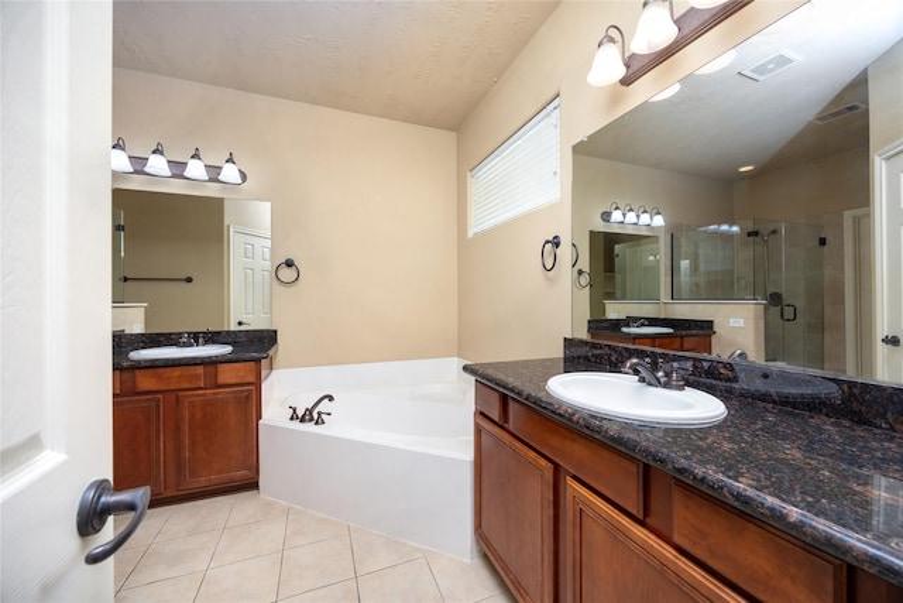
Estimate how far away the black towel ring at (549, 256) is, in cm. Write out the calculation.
Opposite edges: (555, 235), (546, 272)
Real span ~ 21.0 cm
Span in pixels = sqrt((555 - 546)**2 + (272 - 235)**2) = 38 px
Focal length ~ 350 px
Distance = focal length * real span / span in pixels = 350 * 21.0 / 38 = 193.4 cm
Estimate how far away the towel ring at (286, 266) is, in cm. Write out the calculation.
Opposite edges: (287, 257), (287, 286)
Real span ~ 22.1 cm
Span in pixels = 286 - 257 = 29 px
Distance = focal length * real span / span in pixels = 350 * 22.1 / 29 = 266.7 cm
